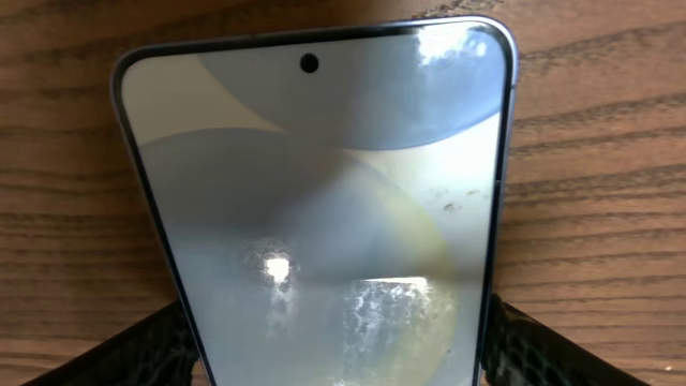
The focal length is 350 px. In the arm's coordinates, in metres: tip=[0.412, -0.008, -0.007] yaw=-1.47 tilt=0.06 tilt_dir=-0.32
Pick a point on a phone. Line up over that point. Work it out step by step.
Phone: pixel (333, 214)
Where the gripper would land: (340, 316)
Gap right in the picture ≈ -0.002 m
Gap up in the picture ≈ 0.033 m
Picture right, in the arm's axes = (cos(yaw), sin(yaw)) = (cos(-1.47), sin(-1.47)) = (0.101, -0.995)
Picture up, in the arm's axes = (-sin(yaw), cos(yaw)) = (0.995, 0.101)
Move = gap right * picture right + gap up * picture up = -0.002 * (0.101, -0.995) + 0.033 * (0.995, 0.101) = (0.033, 0.005) m
New position = tip + move = (0.412, -0.008) + (0.033, 0.005) = (0.445, -0.003) m
Distance to move = sqrt(0.033^2 + 0.005^2) = 0.033 m
Lined up already (within 0.02 m)? 0.033 >= 0.02, so no
